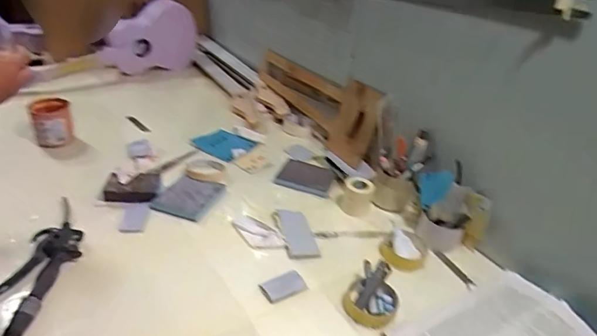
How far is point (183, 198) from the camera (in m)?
0.876
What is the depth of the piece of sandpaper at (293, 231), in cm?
81.7
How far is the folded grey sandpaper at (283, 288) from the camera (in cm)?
71.3
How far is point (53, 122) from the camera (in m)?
0.977
